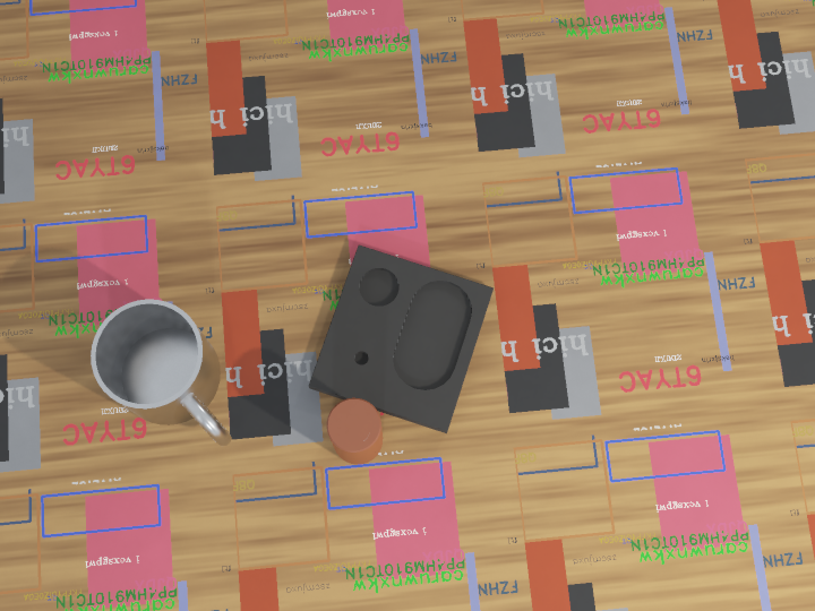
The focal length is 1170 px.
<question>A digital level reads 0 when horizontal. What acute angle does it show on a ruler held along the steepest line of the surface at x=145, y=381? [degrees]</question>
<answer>0</answer>
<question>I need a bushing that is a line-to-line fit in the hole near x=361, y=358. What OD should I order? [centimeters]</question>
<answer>1</answer>
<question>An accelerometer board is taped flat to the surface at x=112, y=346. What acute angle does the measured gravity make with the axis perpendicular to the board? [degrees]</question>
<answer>90</answer>
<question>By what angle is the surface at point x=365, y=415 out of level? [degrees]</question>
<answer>0</answer>
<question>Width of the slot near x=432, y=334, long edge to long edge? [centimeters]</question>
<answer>4</answer>
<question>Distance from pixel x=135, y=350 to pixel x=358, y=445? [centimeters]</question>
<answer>19</answer>
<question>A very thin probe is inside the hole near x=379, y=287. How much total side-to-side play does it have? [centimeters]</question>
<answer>3</answer>
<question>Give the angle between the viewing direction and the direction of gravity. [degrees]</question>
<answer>14</answer>
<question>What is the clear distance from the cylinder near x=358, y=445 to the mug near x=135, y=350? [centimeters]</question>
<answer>6</answer>
